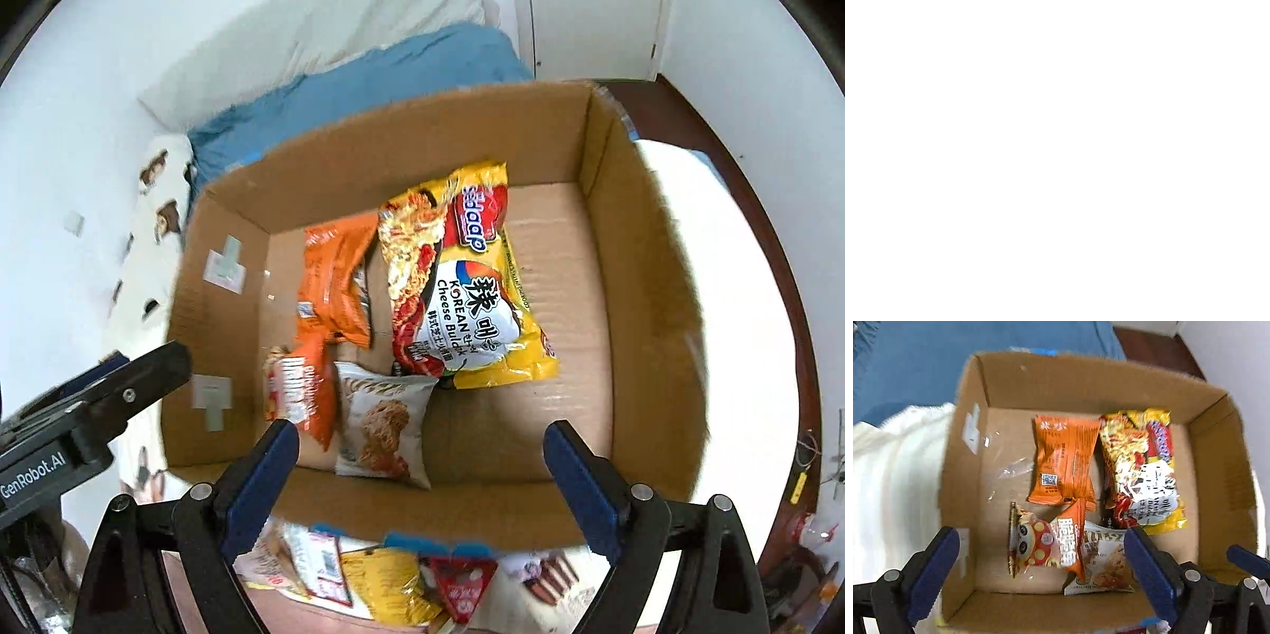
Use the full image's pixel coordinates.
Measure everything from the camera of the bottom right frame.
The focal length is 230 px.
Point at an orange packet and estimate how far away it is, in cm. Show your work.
Pixel: (1065, 461)
Opposite edges: (1060, 505), (1066, 416)
Apparent span = √((1066 − 1060)² + (505 − 416)²) = 89 px
Real span ≈ 10.1 cm
Depth = focal length × real span ÷ apparent span = 230 × 10.1 ÷ 89 = 26.1 cm
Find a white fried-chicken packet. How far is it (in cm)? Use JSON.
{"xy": [1103, 561], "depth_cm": 20.6}
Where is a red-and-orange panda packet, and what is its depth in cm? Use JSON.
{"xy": [1047, 542], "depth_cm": 19.4}
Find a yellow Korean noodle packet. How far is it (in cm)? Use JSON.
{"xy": [1144, 472], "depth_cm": 23.3}
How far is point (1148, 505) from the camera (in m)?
0.227
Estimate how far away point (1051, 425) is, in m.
0.254
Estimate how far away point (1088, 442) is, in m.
0.246
